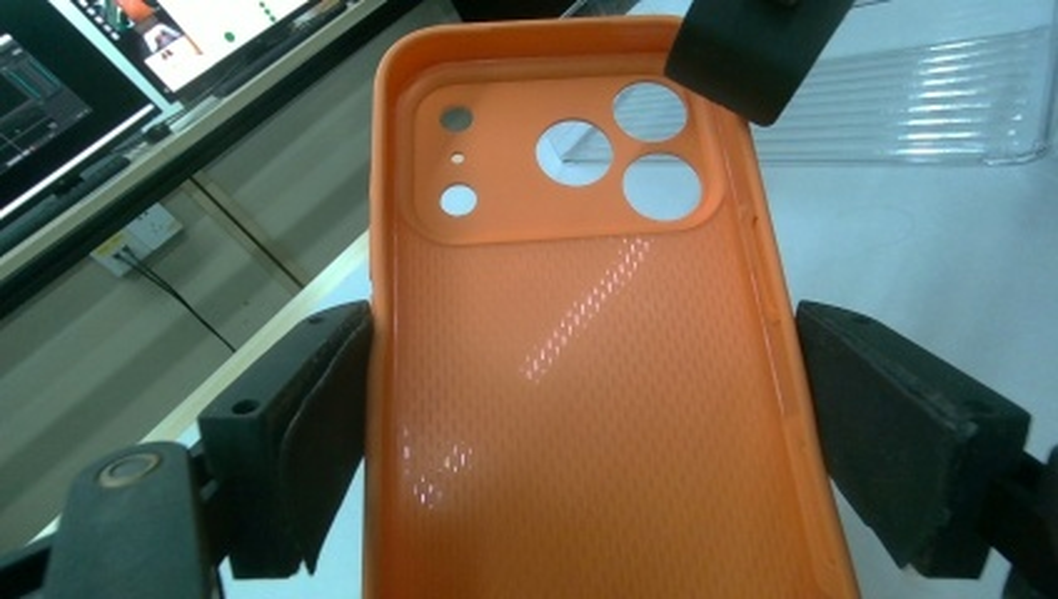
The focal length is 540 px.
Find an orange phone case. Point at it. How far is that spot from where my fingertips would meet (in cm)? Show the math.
Where the fingertips would meet: at (579, 331), depth ≈ 11.2 cm
Orange phone case: at (597, 465), depth ≈ 8.3 cm
Forward = object depth - fingertip depth = 8.3 - 11.2 = -2.9 cm
Right of the fingertips ≈ 0.0 cm
Down from the fingertips ≈ 1.9 cm
Straight-line distance = √(forward² + right² + down²) = √((-2.9)² + 0.0² + 1.9²) = 3.5 cm
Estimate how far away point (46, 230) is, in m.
1.078
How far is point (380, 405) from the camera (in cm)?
8.3
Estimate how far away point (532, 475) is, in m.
0.083
